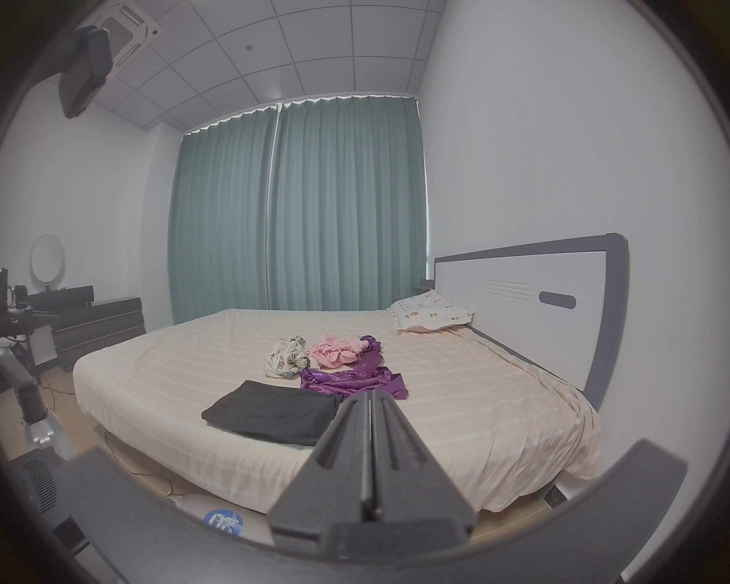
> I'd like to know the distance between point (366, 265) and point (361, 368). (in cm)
149.8 cm
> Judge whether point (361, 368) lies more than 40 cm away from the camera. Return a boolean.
True
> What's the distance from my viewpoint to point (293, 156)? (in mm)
1850 mm
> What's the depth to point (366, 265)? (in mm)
2014 mm
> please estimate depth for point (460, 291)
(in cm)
120.6 cm
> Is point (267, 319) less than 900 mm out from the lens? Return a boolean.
False
